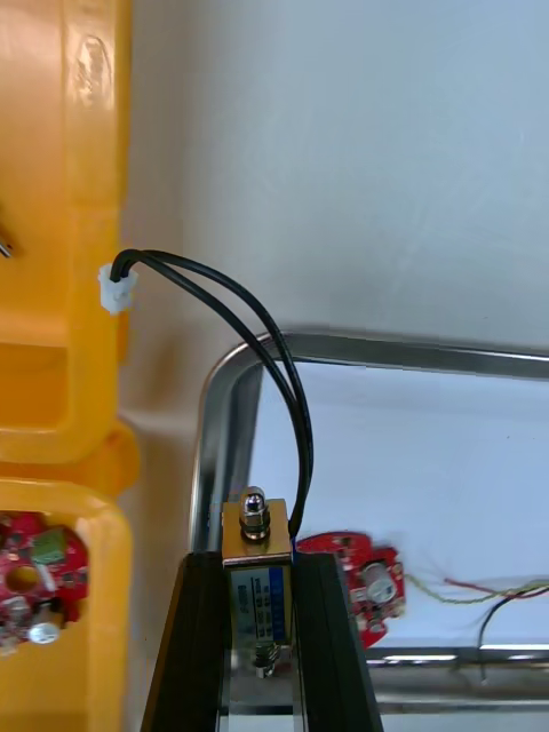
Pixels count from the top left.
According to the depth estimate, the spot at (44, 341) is 8.4 in from the camera.
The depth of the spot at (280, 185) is 7.9 in.
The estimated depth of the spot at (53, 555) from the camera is 9.3 in.
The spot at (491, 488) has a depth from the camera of 10.6 in.
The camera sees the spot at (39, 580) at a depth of 10.1 in.
